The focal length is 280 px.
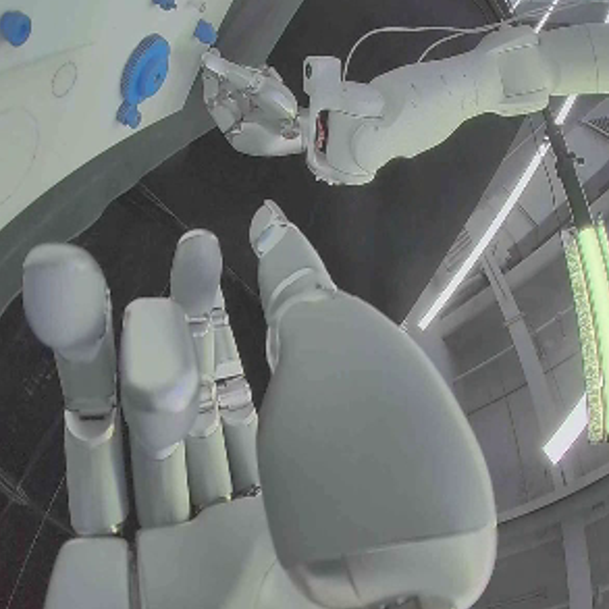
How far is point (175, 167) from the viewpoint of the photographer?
911 mm

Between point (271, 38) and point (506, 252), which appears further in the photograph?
point (506, 252)

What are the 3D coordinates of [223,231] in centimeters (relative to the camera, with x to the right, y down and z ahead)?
(-31.1, -23.0, 104.6)

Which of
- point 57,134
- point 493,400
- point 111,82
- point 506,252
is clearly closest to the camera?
point 57,134

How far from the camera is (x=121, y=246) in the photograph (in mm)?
767

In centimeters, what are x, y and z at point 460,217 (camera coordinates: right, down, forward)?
(78.5, -35.7, 127.7)

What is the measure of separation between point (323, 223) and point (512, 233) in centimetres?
306.0

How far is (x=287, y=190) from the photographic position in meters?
1.063

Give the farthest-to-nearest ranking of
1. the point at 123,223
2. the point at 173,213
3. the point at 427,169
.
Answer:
1. the point at 427,169
2. the point at 173,213
3. the point at 123,223

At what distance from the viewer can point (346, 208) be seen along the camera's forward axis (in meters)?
1.144

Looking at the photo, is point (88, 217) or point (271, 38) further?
point (271, 38)

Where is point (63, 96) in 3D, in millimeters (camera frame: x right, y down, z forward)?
(-172, -127, 136)

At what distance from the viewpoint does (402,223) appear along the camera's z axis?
1219 mm

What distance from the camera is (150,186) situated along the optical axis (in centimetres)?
88.9

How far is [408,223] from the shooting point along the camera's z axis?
1227 mm

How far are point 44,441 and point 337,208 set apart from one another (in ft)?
3.855

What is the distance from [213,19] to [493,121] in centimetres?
144.9

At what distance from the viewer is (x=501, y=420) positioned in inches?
84.92

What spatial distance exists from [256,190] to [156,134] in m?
0.692

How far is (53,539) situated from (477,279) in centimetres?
362.6

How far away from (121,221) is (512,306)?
9.093 ft

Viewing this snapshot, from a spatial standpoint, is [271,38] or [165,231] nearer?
[271,38]

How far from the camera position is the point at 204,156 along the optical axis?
36.79 inches
